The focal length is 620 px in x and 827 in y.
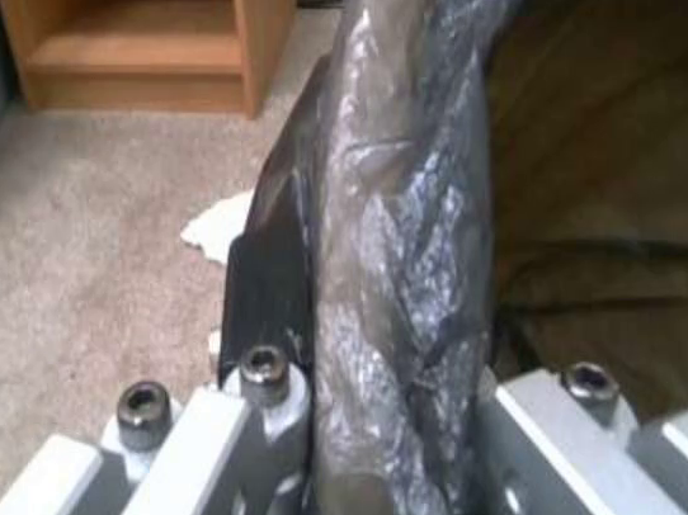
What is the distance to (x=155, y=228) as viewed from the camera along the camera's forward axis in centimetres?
76.5

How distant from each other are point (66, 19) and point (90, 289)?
0.51m

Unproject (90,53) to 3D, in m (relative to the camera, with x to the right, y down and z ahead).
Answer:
(-0.409, -0.246, 0.950)

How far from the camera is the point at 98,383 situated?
0.61m

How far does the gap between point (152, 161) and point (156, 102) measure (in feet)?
0.43

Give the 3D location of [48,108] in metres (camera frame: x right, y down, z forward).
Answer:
(-0.488, -0.183, 0.968)

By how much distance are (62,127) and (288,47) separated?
0.40 metres

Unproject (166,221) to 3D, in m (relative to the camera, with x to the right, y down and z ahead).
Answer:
(-0.227, -0.034, 0.776)

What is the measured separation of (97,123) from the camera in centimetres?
92.8

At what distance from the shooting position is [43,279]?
27.88 inches

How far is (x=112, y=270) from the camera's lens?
28.25 inches

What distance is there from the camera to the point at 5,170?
846 mm

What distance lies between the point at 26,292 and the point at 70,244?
0.244ft

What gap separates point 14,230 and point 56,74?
10.60 inches

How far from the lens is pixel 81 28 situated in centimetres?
100.3

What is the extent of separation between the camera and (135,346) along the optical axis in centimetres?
64.4

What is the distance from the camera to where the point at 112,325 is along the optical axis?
66.5 centimetres
